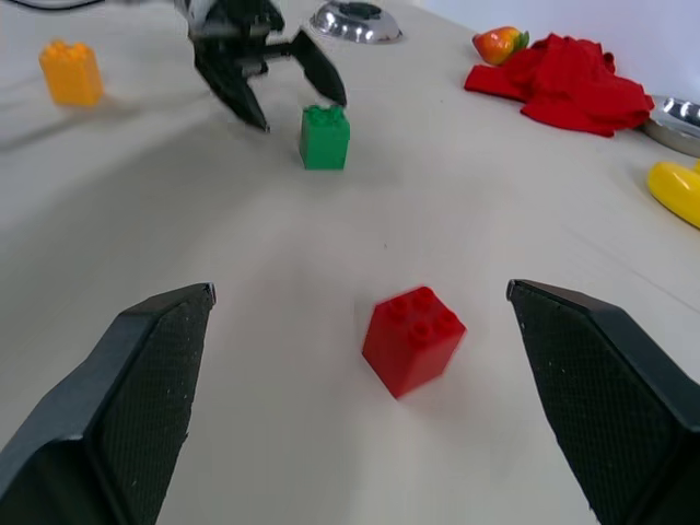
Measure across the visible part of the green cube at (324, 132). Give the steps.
True size ≈ 4.4 cm
Opposite edges: (324, 109), (324, 168)
Apparent size = 168 - 109 = 59 px
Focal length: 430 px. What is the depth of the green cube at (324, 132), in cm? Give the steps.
Depth = focal length · true size / apparent size = 430 · 4.4 / 59 = 32.1 cm
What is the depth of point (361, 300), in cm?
25.0
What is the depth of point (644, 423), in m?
0.06
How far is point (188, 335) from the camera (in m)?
0.09
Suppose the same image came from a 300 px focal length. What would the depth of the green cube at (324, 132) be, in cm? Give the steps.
Depth = focal length · true size / apparent size = 300 · 4.4 / 59 = 22.4 cm
